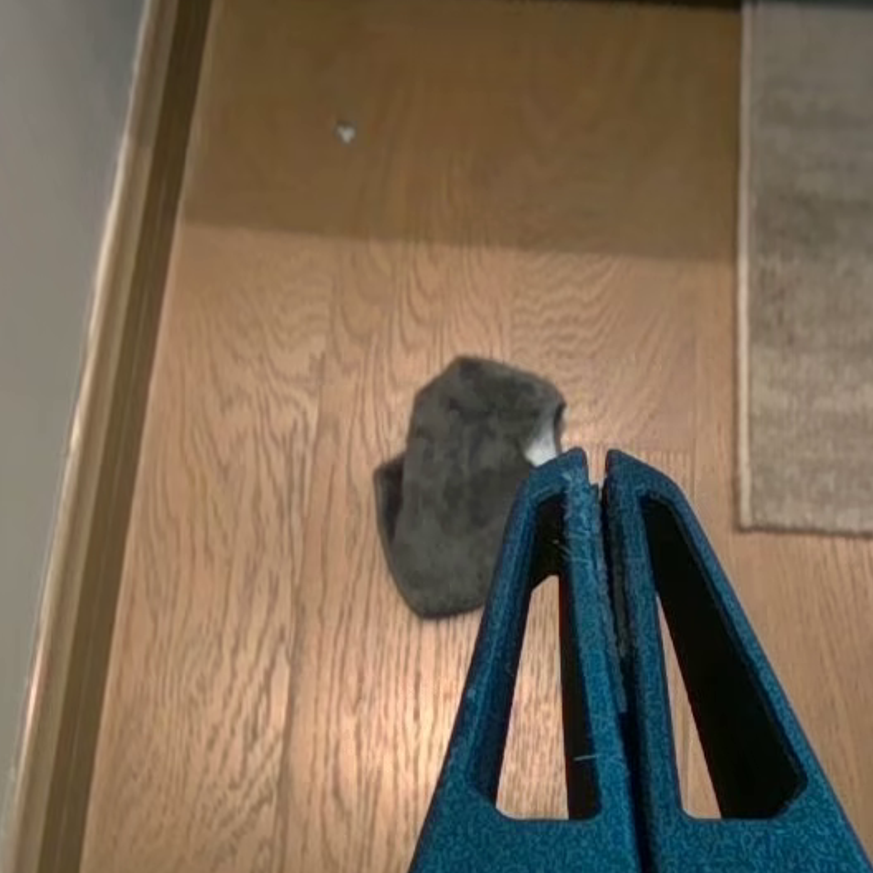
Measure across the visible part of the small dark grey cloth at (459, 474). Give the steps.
Physical span ≈ 16.6 cm
Opposite edges: (401, 594), (512, 367)
Span in the image = sqrt((512 - 401)^2 + (594 - 367)^2) = 253 px
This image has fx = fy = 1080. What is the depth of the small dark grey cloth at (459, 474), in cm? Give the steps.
Distance = focal length * physical span / span in the image = 1080 * 16.6 / 253 = 70.9 cm
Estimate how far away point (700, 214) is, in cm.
76.9
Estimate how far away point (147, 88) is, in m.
0.72
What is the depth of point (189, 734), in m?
0.68
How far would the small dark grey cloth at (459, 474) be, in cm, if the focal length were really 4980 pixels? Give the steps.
Distance = focal length * physical span / span in the image = 4980 * 16.6 / 253 = 326.8 cm
